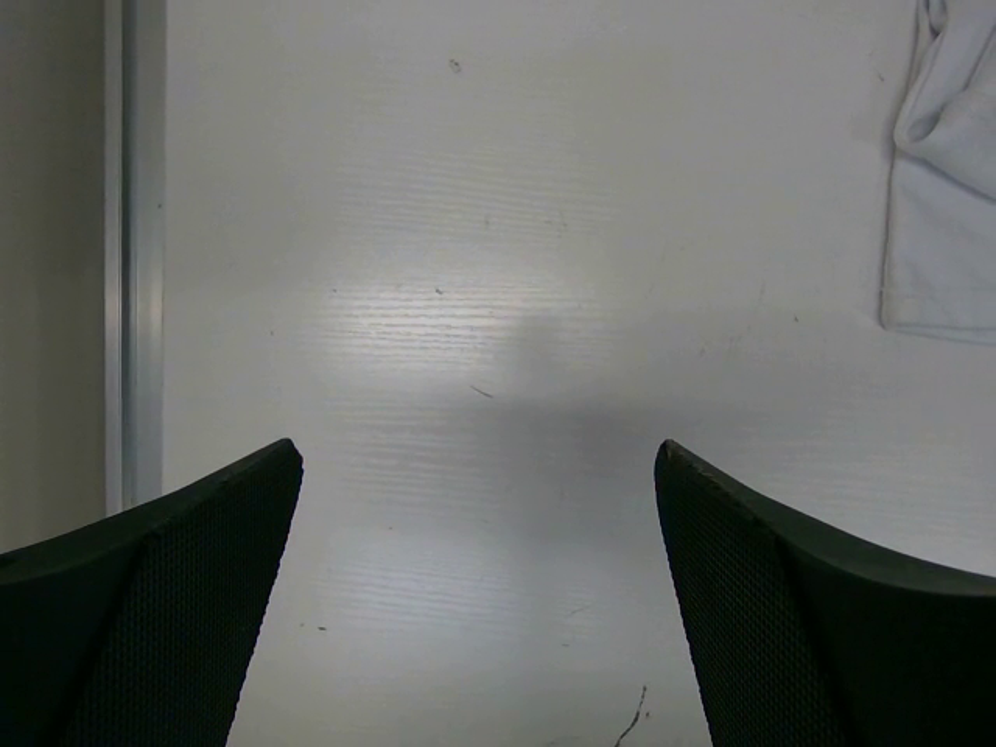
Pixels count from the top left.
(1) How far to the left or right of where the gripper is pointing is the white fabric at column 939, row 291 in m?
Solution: 0.229 m to the right.
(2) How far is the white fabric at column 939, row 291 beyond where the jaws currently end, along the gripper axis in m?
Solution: Around 0.150 m.
